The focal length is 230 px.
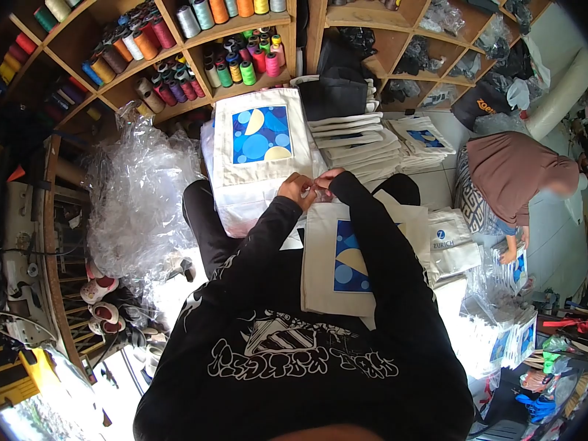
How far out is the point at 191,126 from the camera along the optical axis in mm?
1003

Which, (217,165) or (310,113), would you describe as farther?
(310,113)

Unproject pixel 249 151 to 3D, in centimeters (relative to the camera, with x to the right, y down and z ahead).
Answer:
(-11.4, -17.8, 55.3)

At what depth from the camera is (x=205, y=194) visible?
0.55 meters

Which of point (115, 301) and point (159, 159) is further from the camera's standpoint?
point (115, 301)

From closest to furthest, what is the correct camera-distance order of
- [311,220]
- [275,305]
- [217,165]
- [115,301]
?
[275,305], [311,220], [217,165], [115,301]

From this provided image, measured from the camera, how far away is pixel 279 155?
550mm

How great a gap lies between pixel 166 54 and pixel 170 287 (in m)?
1.03

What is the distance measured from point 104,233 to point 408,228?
38.64 inches

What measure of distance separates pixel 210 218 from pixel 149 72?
0.74 meters

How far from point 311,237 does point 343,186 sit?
0.427 feet

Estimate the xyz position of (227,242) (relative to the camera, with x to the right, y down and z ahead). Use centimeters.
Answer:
(-15.5, 5.0, 50.8)

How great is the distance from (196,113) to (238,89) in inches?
14.73

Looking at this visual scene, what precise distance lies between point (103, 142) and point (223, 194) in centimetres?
60.7

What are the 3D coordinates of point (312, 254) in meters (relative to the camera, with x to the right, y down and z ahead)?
(0.038, 0.069, 0.459)

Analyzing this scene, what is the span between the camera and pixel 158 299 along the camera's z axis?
914 millimetres

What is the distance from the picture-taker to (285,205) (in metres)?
0.46

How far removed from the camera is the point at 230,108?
22.35 inches

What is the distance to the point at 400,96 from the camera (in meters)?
1.10

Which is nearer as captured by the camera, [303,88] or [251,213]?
[251,213]

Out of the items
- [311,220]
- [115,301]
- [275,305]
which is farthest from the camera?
[115,301]

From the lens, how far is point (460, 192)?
3.168ft

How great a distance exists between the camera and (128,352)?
0.97 metres
